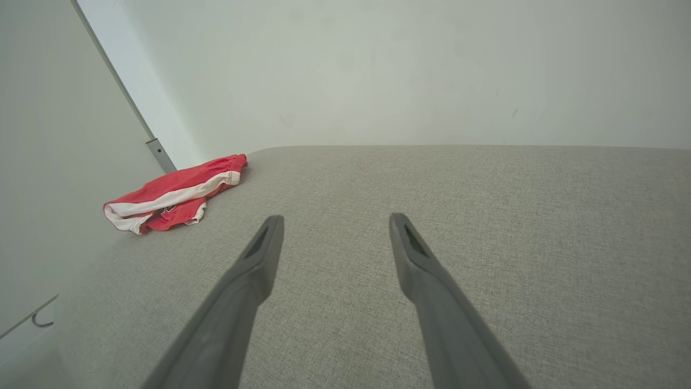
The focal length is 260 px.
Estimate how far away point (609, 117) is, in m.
0.401
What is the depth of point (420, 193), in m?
0.287
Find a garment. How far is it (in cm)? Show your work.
Location: (166, 204)
Edges: (109, 220), (239, 181)
Apparent span = √((239 − 109)² + (220 − 181)²) = 136 px
Physical span ≈ 20.9 cm
Distance = focal length × physical span / apparent span = 260 × 20.9 / 136 = 40.0 cm
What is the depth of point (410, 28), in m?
0.476
